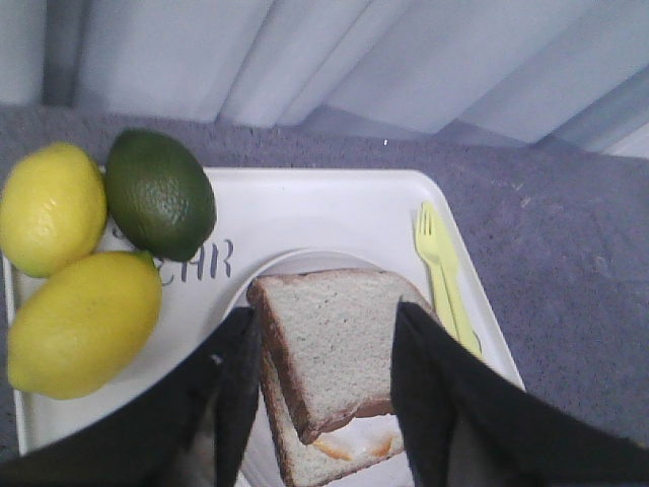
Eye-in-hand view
Give the 3D distance separating the point at column 323, row 287 and the point at column 40, row 429. Reply in plain English.
It's about 18.6 centimeters.

Check whether the point at column 40, row 429 lies at a greater depth than the point at column 323, row 287.
Nope

Along the optical axis, what's the offset from the point at column 92, row 298 to the point at column 310, row 106? Reply in plain English.
Close to 20.4 centimeters.

How far does the camera sit from the point at column 522, row 256? Reply in plain English.
Its depth is about 54.6 centimeters.

Give me the depth of the point at column 321, row 122. Reply in plain English.
Somewhere near 50.8 centimeters.

